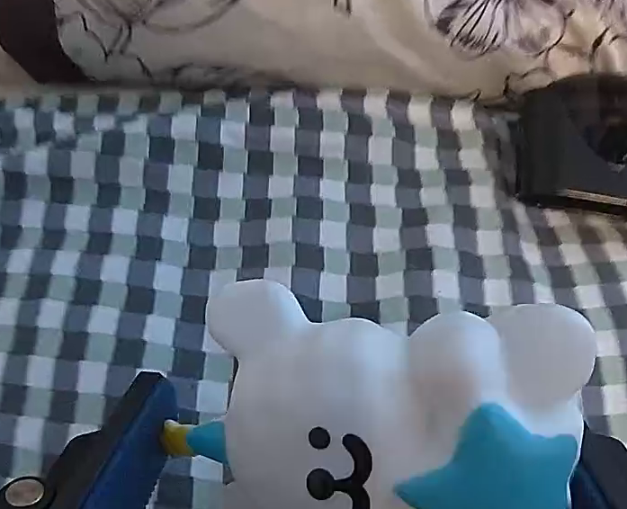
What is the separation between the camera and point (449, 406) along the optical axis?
74mm

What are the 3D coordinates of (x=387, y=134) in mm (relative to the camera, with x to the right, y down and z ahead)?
(29, -47, 213)

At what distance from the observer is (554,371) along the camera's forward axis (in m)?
0.076

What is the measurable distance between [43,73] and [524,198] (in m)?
0.213

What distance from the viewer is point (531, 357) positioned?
0.253 ft

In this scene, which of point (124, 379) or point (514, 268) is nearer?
point (124, 379)

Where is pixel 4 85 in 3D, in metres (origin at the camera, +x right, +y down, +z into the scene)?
(-0.146, -0.078, 0.224)

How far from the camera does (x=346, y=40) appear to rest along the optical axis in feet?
0.655

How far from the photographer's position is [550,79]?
0.679ft

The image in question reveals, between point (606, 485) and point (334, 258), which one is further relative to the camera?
point (334, 258)

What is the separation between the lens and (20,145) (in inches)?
8.10

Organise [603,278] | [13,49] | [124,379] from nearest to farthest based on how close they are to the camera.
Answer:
[124,379] < [603,278] < [13,49]

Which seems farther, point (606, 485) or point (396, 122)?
point (396, 122)

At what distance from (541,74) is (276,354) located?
17.9 centimetres

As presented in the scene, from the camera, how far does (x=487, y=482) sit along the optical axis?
7.2 centimetres

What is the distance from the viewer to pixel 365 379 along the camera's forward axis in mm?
80

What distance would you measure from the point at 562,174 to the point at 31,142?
0.212m

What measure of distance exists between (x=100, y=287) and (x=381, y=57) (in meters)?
0.134

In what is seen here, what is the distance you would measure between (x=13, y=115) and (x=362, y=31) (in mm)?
151

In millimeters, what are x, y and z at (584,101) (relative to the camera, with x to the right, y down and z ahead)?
(103, -58, 189)

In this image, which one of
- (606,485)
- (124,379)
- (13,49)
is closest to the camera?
(606,485)

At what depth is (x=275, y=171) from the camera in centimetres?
20.3

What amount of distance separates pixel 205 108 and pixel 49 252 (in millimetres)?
82
